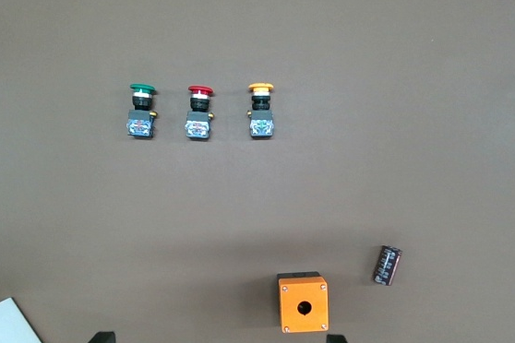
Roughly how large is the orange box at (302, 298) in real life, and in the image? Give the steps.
Actual size ~ 9.1 cm
Opposite edges: (301, 273), (305, 331)
Apparent size = sqrt((305 - 301)**2 + (331 - 273)**2) = 58 px
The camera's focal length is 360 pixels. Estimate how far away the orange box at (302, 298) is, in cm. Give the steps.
Depth = focal length * actual size / apparent size = 360 * 9.1 / 58 = 56.5 cm
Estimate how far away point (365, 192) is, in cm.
59.4
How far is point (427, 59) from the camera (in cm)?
56.8
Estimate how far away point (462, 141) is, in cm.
58.4
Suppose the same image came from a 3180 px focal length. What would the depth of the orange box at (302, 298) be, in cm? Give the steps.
Depth = focal length * actual size / apparent size = 3180 * 9.1 / 58 = 498.9 cm
